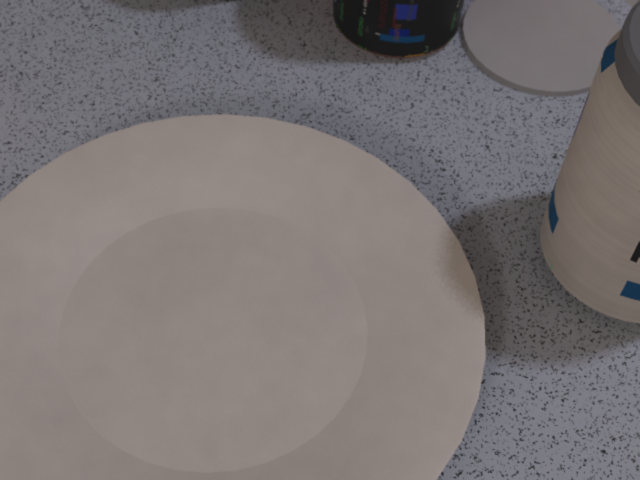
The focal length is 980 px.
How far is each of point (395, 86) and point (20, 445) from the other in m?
0.28

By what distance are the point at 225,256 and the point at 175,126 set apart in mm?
78

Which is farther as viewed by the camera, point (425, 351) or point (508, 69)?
point (508, 69)

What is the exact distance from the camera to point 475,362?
0.42 m

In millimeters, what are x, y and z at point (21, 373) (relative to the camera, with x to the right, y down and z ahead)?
(-126, 56, 415)

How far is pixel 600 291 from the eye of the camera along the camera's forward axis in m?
0.44

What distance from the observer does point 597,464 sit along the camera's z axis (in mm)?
411

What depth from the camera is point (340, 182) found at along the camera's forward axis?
48.1 cm

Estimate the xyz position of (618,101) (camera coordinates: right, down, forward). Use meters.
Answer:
(0.115, -0.053, 0.377)

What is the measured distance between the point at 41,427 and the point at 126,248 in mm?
98

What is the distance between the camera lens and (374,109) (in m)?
0.53

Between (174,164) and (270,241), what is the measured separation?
6.4 cm

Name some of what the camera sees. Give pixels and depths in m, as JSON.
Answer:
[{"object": "coaster", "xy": [539, 43], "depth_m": 0.560}]

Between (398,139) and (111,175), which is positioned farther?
(398,139)

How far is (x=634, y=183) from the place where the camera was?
38.5cm

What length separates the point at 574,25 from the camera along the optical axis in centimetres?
57.1

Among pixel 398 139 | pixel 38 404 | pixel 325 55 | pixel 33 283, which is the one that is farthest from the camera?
pixel 325 55

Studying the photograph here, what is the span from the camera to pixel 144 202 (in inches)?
18.70
